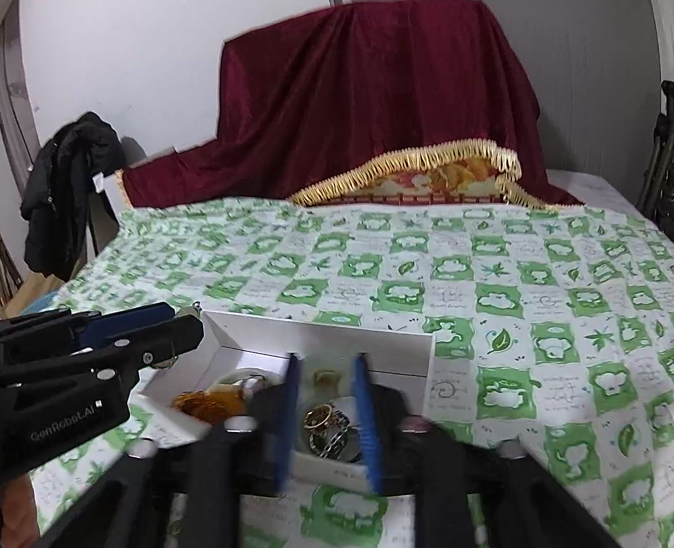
**Question:** From the camera's viewpoint, is the spot at [253, 300] closer in than the spot at [171, 373]? (yes/no)
**Answer:** No

**Question:** does the camera sit more than 10 centimetres from the spot at [492, 94]
(yes/no)
**Answer:** Yes

**Question:** how about the spot at [441, 212], is it farther than 100 centimetres from the camera
(yes/no)
**Answer:** No

**Question:** Give an estimate of the distance between the spot at [441, 212] and the spot at [253, 300]. Round it. Spell it out.
**Answer:** Twenty-seven centimetres

**Question:** I want the one farther from the camera, the spot at [93, 248] or the spot at [580, 423].
**Answer:** The spot at [93, 248]

**Question:** Range to the spot at [169, 212]? Round it. Spell it out.
**Answer:** Fifty-three centimetres

**Question:** What is the distance between the spot at [93, 248] and the spot at [580, 423], measured point to point? Round it. Spell it out.
**Answer:** One hundred twenty-four centimetres

